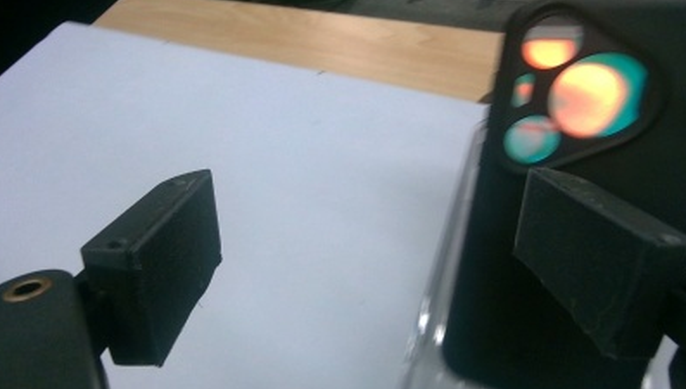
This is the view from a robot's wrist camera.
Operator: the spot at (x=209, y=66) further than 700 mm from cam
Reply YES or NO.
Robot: NO
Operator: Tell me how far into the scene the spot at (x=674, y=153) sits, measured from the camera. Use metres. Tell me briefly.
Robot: The distance between the lens and the spot at (x=674, y=153) is 0.132 m.
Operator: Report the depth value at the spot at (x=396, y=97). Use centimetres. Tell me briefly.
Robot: Measured from the camera, the spot at (x=396, y=97) is 28.8 cm away.
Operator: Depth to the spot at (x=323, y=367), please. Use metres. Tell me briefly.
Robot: From the lens, the spot at (x=323, y=367) is about 0.200 m away.
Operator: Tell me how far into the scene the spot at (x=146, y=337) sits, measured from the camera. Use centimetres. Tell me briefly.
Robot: From the viewpoint of this photo, the spot at (x=146, y=337) is 7.0 cm away.
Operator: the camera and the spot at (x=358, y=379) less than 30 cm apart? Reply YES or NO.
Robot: YES
